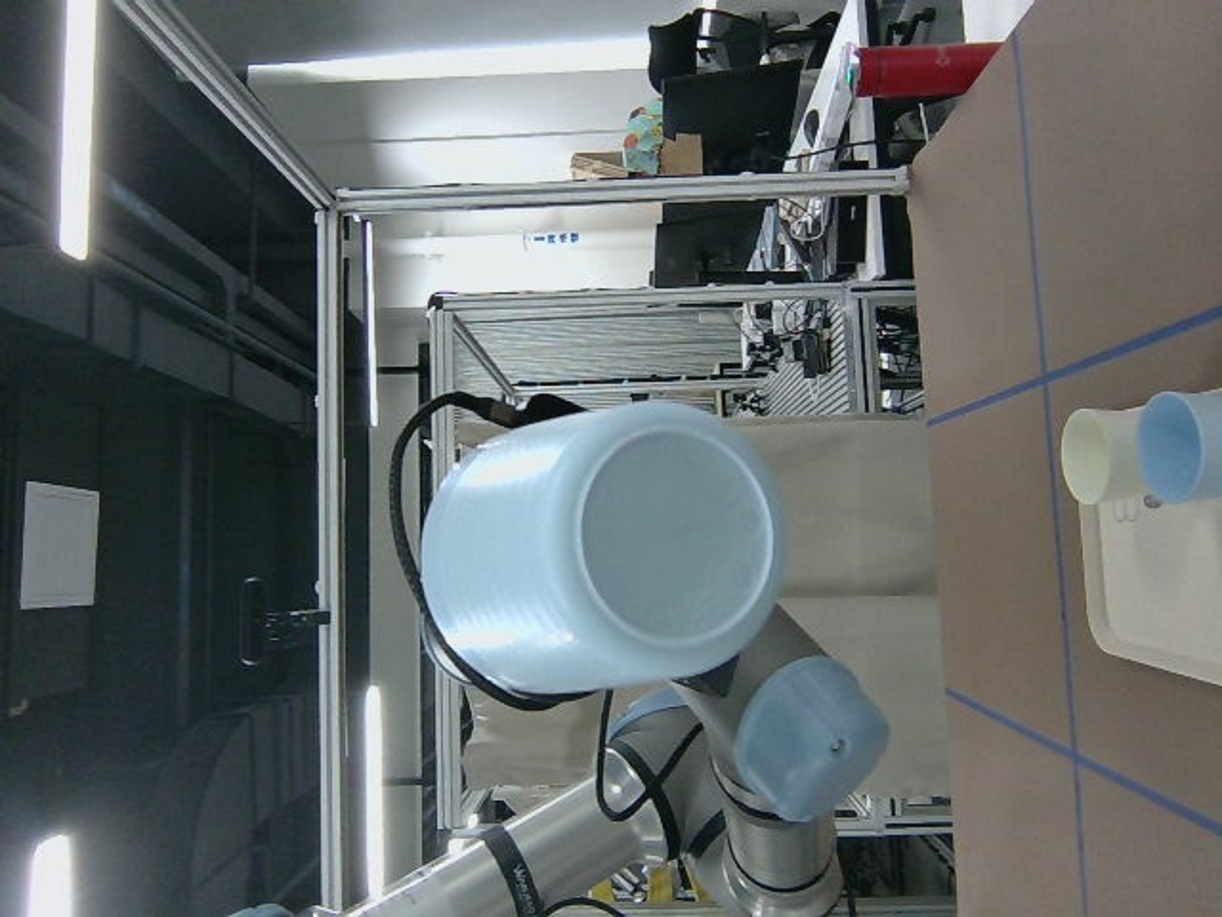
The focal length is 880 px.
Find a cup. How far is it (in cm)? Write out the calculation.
Pixel: (1100, 467)
Edge pixels: (1099, 410), (1106, 501)
Size in pixels = √((1106 − 1099)² + (501 − 410)²) = 91 px
True size ≈ 7.3 cm
Distance = focal length × true size / size in pixels = 880 × 7.3 / 91 = 70.6 cm
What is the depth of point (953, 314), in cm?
121.8
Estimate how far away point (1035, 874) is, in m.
1.018
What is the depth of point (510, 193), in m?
1.388
